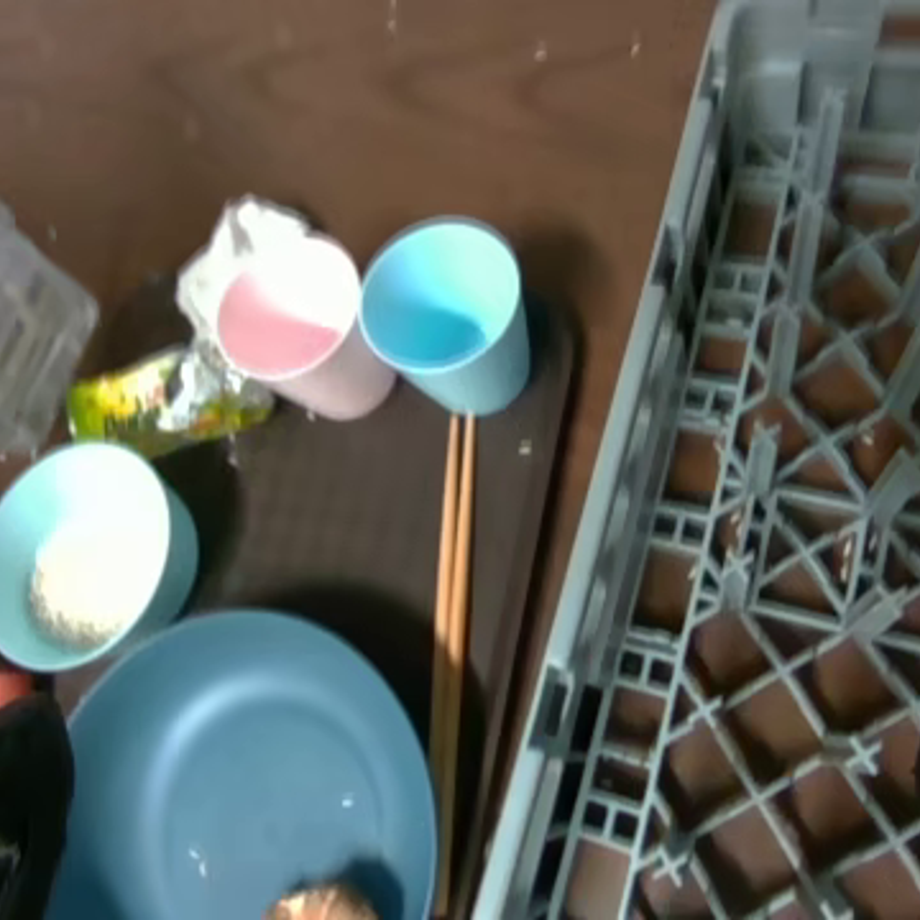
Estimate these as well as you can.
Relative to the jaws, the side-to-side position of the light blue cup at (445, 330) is 3 cm to the left.
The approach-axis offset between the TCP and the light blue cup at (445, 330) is 35 cm.
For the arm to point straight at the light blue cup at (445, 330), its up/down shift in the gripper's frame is 5 cm down.
